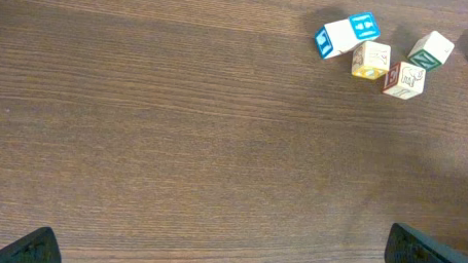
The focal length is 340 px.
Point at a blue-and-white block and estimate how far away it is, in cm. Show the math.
Position in the image: (342, 34)
Edges: (317, 44), (377, 24)
Apparent size = sqrt((377 - 317)**2 + (44 - 24)**2) = 63 px
Real size ~ 7.0 cm
Depth = focal length * real size / apparent size = 340 * 7.0 / 63 = 37.8 cm
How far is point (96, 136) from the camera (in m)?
0.340
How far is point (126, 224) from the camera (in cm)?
32.6
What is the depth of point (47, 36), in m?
0.356
